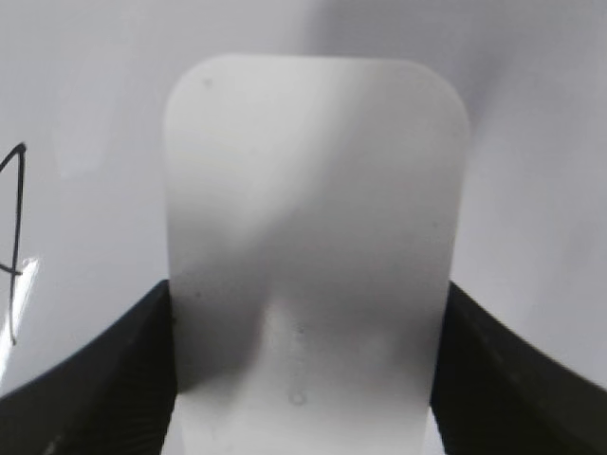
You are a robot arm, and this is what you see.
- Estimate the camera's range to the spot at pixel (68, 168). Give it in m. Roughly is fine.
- 0.25 meters
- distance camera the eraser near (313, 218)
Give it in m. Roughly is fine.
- 0.10 meters
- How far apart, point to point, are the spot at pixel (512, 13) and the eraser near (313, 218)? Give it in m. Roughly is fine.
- 0.17 meters
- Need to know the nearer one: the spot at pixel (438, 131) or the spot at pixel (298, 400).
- The spot at pixel (438, 131)
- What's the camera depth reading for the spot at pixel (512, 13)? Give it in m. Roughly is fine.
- 0.21 meters
